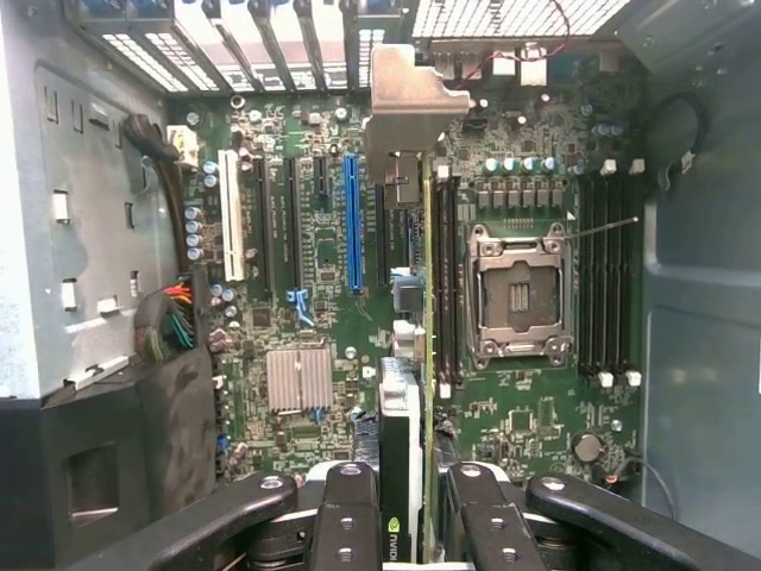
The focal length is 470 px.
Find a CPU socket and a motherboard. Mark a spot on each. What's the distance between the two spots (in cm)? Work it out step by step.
CPU socket: at (519, 297), depth ~ 33.2 cm
Motherboard: at (524, 177), depth ~ 32.5 cm
Gap in the image plane ~ 8.4 cm
Depth gap = 33.2 - 32.5 = 0.7 cm
Distance = sqrt(gap in the image plane**2 + depth gap**2) = sqrt(8.4**2 + 0.7**2) = 8.4 cm
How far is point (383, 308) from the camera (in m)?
0.331
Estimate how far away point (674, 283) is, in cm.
30.5
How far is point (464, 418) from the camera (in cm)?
34.1
